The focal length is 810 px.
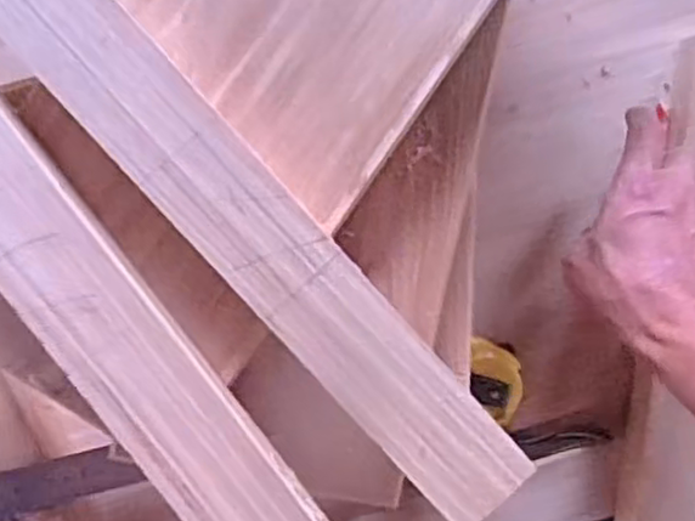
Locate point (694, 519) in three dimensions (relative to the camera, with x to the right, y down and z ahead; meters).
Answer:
(0.237, 0.177, 0.556)

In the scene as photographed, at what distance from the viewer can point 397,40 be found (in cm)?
37.9

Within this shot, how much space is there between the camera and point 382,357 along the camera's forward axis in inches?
14.38

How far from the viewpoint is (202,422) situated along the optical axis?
0.363 m

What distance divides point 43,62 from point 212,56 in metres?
0.073

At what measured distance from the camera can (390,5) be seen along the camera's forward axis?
0.378 metres

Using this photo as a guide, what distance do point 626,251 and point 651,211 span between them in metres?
0.028

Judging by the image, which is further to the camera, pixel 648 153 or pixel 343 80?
pixel 648 153

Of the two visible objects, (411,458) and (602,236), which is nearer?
(411,458)

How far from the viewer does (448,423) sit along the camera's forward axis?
0.371 m

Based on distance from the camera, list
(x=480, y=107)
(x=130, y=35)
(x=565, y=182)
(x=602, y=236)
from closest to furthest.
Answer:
(x=130, y=35) → (x=480, y=107) → (x=602, y=236) → (x=565, y=182)

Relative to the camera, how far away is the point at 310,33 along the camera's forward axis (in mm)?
376

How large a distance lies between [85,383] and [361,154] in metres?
0.161

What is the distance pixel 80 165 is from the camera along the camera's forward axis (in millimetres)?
379

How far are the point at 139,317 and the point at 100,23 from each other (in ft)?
0.418

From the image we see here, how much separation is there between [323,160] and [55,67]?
12.3cm

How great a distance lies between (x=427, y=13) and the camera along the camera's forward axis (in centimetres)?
38.0

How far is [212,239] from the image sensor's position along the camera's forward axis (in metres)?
0.352

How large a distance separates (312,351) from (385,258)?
0.073 m

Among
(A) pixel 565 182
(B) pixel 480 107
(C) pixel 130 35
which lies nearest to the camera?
(C) pixel 130 35

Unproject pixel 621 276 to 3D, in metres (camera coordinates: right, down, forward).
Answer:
(0.149, 0.009, 0.444)

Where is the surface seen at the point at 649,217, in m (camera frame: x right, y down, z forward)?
(0.168, -0.024, 0.453)

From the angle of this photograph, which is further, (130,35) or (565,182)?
(565,182)
